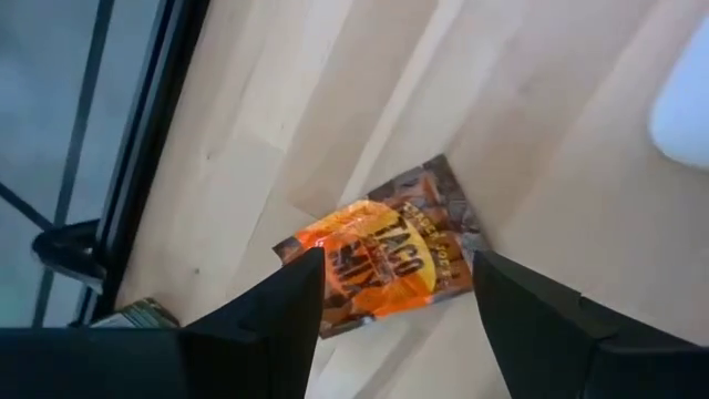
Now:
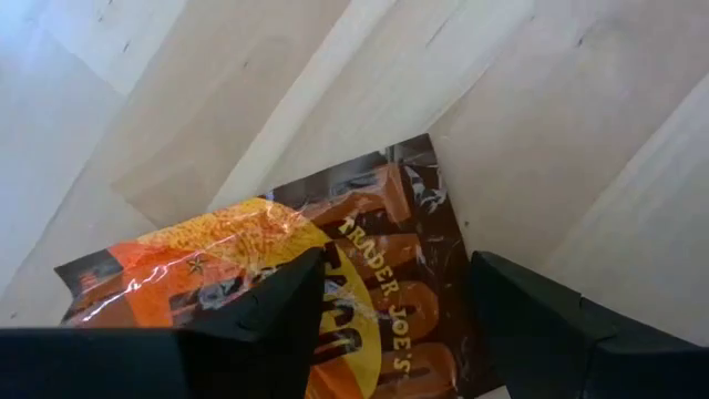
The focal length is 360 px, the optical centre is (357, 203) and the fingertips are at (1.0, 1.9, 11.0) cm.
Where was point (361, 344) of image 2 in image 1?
[424, 264]
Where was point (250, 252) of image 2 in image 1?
[361, 227]
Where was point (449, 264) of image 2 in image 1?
[465, 216]
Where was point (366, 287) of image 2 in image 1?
[422, 236]
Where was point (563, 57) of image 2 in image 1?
[510, 100]
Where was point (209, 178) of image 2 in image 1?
[336, 188]
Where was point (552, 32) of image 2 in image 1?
[503, 88]
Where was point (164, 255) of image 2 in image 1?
[320, 234]
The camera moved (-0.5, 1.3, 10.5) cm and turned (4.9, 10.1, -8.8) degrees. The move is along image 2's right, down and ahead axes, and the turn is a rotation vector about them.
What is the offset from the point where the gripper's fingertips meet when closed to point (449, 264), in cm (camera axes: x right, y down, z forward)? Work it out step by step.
Match in image 1: (465, 216)
Lens distortion: small
With the camera's turn undone = (465, 216) rotated by (-4.9, -10.1, 8.8) degrees = (394, 257)
Shift in x = 394 − 449 = -55 px
Pixels from centre = 394 − 357 = 37 px
Depth = (focal length × move right − pixels from centre × move ahead) ÷ shift = (360 × (-0.5) − 37 × 10.5) ÷ (-55) = (-180 − 388.5) ÷ (-55) = -568.5 ÷ (-55) = 10.3 cm
Right of the camera = (x − centre x) × depth ÷ focal length = (449 − 357) × 10.3 ÷ 360 = 2.6 cm
Down from the camera = (y − centre y) × depth ÷ focal length = (264 − 203) × 10.3 ÷ 360 = 1.7 cm
Offset = (right, down, depth) − fingertips = (2.6, 1.7, 10.3) − (1.0, 1.9, 11.0) = (1.6, -0.2, -0.7) cm
Between the fingers? yes
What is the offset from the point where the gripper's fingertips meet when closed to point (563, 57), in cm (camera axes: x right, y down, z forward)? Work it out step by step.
Match in image 1: (510, 100)
Lens distortion: small
With the camera's turn undone = (510, 100) rotated by (-4.9, -10.1, 8.8) degrees = (448, 155)
Shift in x = 448 − 563 = -115 px
Pixels from centre = 448 − 357 = 91 px
Depth = (focal length × move right − pixels from centre × move ahead) ÷ shift = (360 × (-0.5) − 91 × 10.5) ÷ (-115) = (-180 − 955.5) ÷ (-115) = -1135.5 ÷ (-115) = 9.9 cm
Right of the camera = (x − centre x) × depth ÷ focal length = (563 − 357) × 9.9 ÷ 360 = 5.7 cm
Down from the camera = (y − centre y) × depth ÷ focal length = (57 − 203) × 9.9 ÷ 360 = -4.0 cm
Offset = (right, down, depth) − fingertips = (5.7, -4.0, 9.9) − (1.0, 1.9, 11.0) = (4.7, -5.9, -1.1) cm
Between the fingers? no
